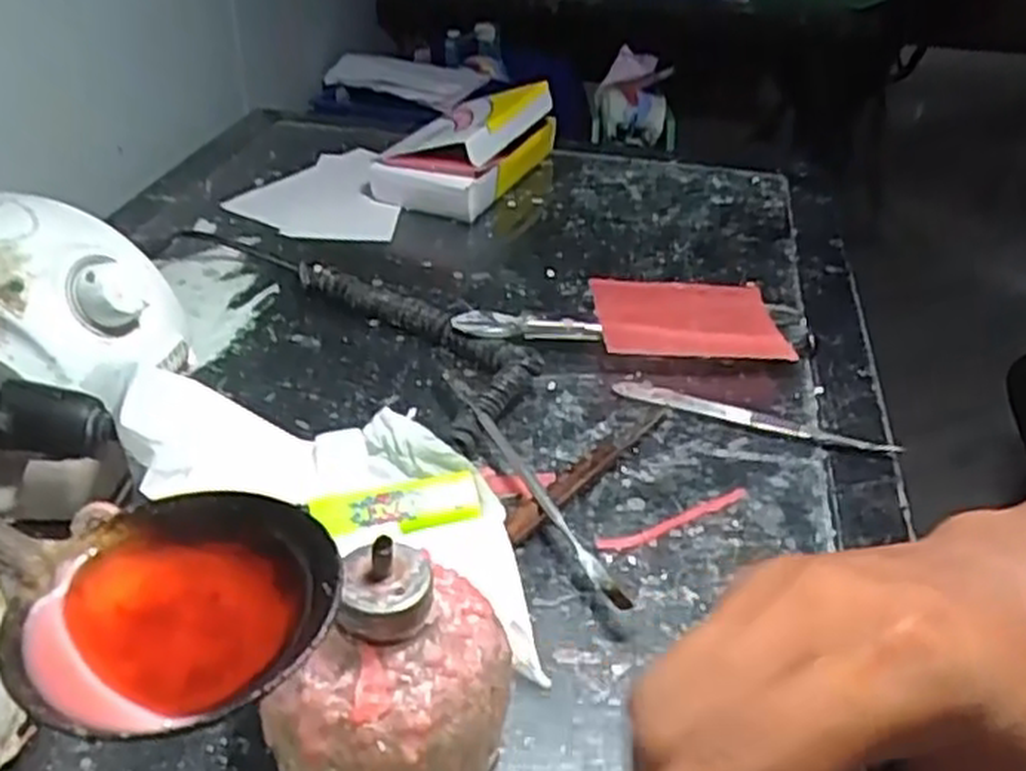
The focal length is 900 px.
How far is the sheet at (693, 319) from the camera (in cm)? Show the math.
Opposite edges: (589, 282), (797, 360)
Physical size ≈ 12.4 cm
Size in the image = √((797 - 589)² + (360 - 282)²) = 222 px
Distance = focal length · physical size / size in the image = 900 · 12.4 / 222 = 50.3 cm
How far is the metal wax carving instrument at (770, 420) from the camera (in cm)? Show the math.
Opposite edges: (614, 385), (897, 452)
Physical size ≈ 14.4 cm
Size in the image = √((897 - 614)² + (452 - 385)²) = 291 px
Distance = focal length · physical size / size in the image = 900 · 14.4 / 291 = 44.5 cm
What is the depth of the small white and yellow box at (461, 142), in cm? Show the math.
Opposite edges: (372, 196), (551, 93)
Physical size ≈ 15.6 cm
Size in the image = √((551 - 372)² + (196 - 93)²) = 207 px
Distance = focal length · physical size / size in the image = 900 · 15.6 / 207 = 67.8 cm
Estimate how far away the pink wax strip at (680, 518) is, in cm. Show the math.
Opposite edges: (597, 548), (745, 494)
Physical size ≈ 6.7 cm
Size in the image = √((745 - 597)² + (548 - 494)²) = 158 px
Distance = focal length · physical size / size in the image = 900 · 6.7 / 158 = 38.2 cm
